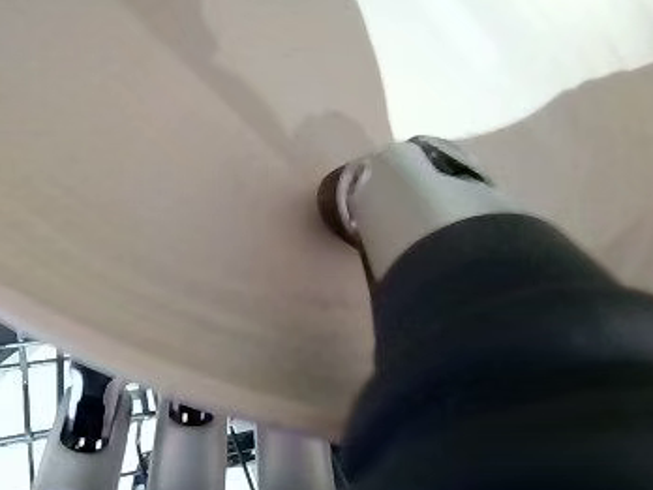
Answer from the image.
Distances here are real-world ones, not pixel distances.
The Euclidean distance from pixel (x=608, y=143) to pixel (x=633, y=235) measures 1.2 inches.
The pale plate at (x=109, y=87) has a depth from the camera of 5.0 inches.
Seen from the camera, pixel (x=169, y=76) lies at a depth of 5.3 inches.
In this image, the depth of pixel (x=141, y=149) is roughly 4.8 inches.
